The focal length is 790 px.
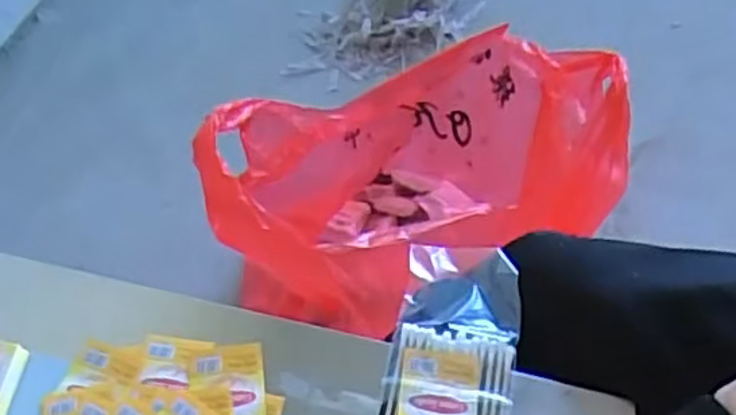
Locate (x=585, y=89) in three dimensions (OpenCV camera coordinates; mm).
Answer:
(220, -120, 828)

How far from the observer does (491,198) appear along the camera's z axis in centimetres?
99.7

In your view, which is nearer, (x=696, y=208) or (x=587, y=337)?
(x=587, y=337)

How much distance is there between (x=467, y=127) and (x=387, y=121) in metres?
0.10

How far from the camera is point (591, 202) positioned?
804 mm

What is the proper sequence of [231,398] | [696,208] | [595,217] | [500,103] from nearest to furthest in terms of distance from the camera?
[231,398] → [595,217] → [500,103] → [696,208]

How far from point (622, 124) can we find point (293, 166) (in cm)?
33.2

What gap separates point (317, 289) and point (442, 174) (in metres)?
0.30

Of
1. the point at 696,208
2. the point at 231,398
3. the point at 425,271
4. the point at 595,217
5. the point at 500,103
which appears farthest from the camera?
the point at 696,208

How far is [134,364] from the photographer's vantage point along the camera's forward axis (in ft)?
1.40

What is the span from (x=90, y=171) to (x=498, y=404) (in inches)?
34.05

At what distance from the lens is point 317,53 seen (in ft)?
4.28

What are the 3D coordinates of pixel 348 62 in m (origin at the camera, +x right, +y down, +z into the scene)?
(-0.032, -0.233, 1.272)

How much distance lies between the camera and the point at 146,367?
1.397ft

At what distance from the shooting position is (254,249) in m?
0.73

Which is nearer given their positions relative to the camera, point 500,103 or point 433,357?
point 433,357

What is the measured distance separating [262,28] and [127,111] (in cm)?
27.8

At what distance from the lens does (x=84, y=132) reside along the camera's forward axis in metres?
1.16

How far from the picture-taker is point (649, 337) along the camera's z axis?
425 mm

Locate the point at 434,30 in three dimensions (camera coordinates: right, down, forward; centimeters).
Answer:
(10.7, -28.6, 128.7)

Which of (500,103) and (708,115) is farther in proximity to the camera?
(708,115)

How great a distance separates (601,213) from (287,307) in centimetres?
36.6

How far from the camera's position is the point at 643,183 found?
115.9cm
